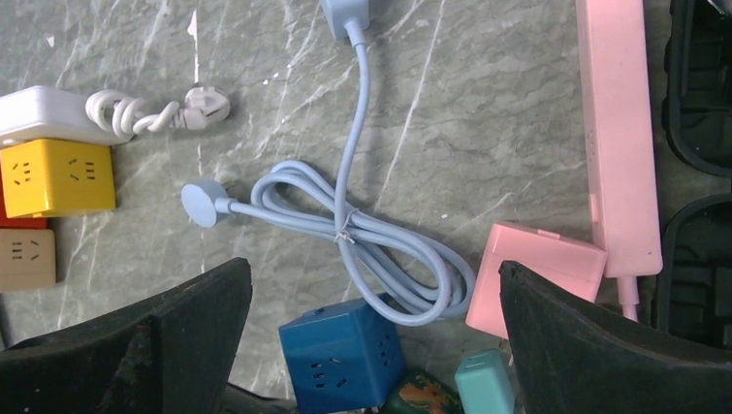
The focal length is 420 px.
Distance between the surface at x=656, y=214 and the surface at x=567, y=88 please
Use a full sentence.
The surface at x=656, y=214 and the surface at x=567, y=88 are 0.099 meters apart.
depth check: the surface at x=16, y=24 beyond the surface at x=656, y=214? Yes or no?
Yes
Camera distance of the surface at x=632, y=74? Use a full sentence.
The surface at x=632, y=74 lies at roughly 0.209 meters from the camera.
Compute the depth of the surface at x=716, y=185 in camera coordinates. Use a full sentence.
The depth of the surface at x=716, y=185 is 0.230 meters.
